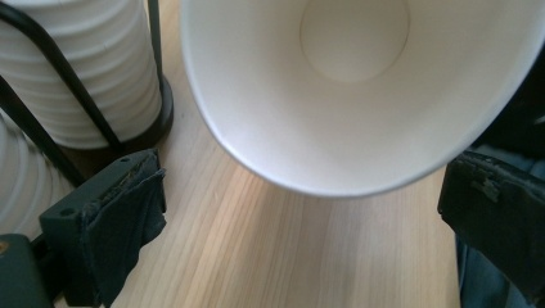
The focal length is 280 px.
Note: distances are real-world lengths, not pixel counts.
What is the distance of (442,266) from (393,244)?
45 millimetres

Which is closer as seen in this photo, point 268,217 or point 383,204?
point 268,217

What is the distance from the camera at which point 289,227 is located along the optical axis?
0.213m

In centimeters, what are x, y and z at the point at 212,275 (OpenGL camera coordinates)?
(-4.0, -8.1, -18.6)

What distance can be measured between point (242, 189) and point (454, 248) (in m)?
0.188

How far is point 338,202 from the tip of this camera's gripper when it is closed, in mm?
134

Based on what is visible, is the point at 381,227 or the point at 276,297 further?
the point at 381,227

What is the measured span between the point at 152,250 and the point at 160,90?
0.121 meters

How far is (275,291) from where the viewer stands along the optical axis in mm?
190

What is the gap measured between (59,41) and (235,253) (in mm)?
155

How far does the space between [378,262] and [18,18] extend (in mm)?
248

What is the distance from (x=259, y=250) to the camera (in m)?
0.200

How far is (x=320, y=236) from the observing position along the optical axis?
8.47 inches

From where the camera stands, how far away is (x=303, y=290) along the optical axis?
0.194m

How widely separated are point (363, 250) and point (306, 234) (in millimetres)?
47

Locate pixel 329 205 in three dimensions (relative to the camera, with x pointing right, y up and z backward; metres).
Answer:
(0.047, -0.042, -0.229)

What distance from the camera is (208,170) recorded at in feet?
0.721

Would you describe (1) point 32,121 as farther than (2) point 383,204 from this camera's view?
No

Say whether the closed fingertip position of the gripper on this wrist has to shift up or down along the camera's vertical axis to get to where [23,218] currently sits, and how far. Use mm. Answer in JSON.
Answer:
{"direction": "down", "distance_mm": 25}

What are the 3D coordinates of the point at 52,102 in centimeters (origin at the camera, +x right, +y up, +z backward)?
(-11.9, 2.8, -14.9)

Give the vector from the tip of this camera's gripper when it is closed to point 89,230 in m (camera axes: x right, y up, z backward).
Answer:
(-0.047, -0.014, 0.055)

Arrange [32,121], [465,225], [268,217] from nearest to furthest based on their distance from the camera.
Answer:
[465,225], [32,121], [268,217]

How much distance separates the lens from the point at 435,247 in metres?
0.233

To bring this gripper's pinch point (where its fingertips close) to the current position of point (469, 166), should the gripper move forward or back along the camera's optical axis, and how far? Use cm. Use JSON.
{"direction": "back", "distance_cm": 4.3}

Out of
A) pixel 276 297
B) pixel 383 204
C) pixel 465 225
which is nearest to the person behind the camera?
pixel 465 225

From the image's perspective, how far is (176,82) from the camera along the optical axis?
25.2cm

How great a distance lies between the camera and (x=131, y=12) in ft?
0.463
